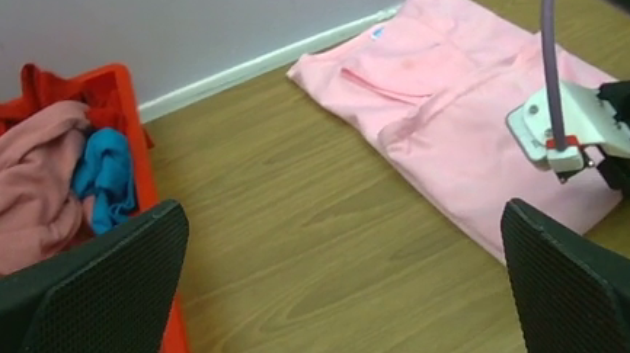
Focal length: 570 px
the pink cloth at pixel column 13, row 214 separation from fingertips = 38cm
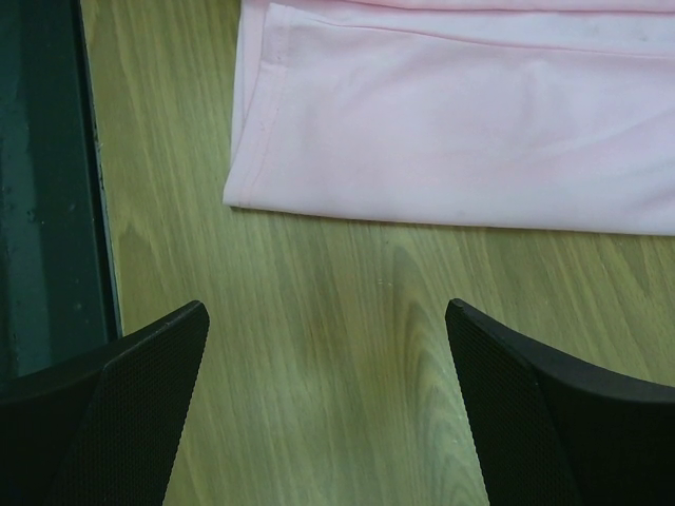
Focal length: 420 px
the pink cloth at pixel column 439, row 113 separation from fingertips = 17cm
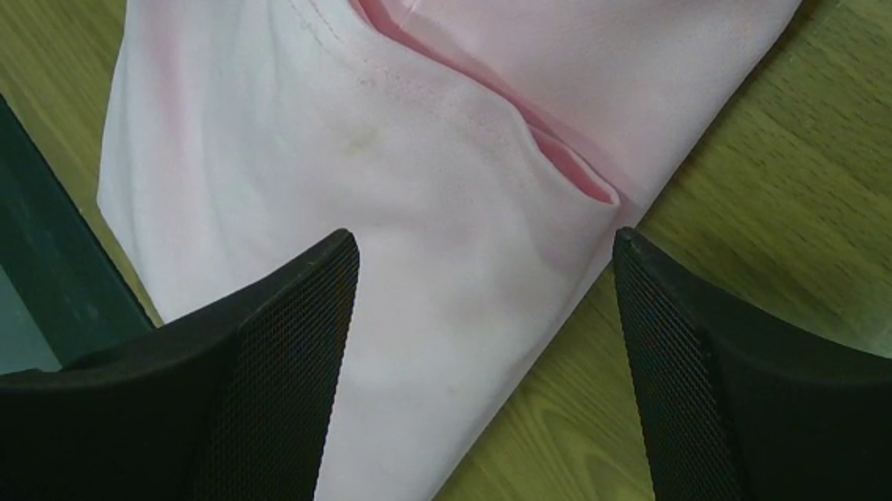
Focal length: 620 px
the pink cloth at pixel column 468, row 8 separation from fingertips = 7cm
